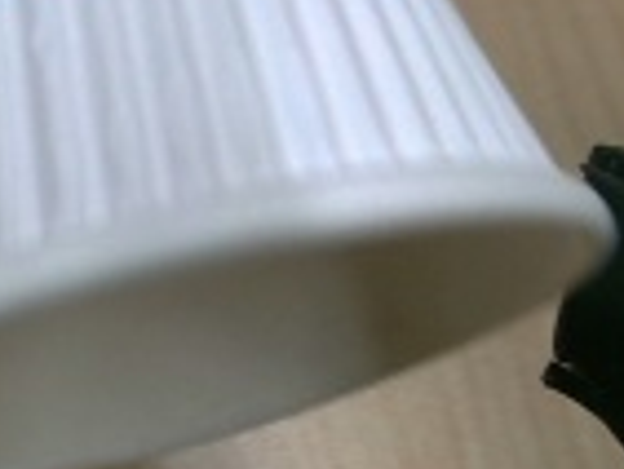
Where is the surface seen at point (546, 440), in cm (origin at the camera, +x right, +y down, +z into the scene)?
(3.8, 3.5, 18.7)

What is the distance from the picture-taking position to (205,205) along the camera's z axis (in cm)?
6.1

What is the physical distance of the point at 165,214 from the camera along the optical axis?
0.06 m

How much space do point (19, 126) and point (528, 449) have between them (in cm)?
14.0

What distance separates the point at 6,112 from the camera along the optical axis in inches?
2.50

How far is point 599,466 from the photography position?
18.7 centimetres

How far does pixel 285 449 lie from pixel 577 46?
0.12 meters

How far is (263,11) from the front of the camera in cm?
6.8

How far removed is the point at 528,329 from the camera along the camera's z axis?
0.20 meters

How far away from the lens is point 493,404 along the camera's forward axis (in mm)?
187

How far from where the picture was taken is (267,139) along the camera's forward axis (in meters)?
0.06

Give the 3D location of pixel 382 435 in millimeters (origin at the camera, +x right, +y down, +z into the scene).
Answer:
(11, 34, 178)

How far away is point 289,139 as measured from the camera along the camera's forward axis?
0.209ft

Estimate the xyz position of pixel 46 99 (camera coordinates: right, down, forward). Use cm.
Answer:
(-1.8, -0.9, 6.4)
